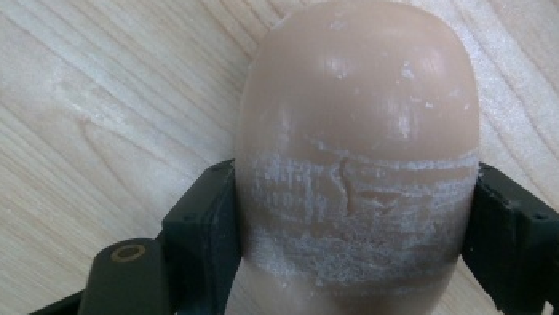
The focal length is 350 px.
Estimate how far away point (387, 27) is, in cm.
6.4
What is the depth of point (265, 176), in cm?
7.0
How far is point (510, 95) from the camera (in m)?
0.094
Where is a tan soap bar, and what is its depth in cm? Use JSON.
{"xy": [358, 165], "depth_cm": 6.6}
